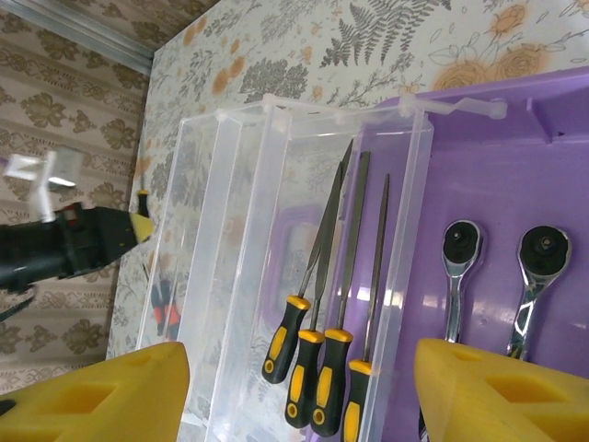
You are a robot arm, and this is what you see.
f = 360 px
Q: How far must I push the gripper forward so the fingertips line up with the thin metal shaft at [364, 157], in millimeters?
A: 162 mm
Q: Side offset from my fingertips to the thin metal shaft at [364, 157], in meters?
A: right 0.045 m
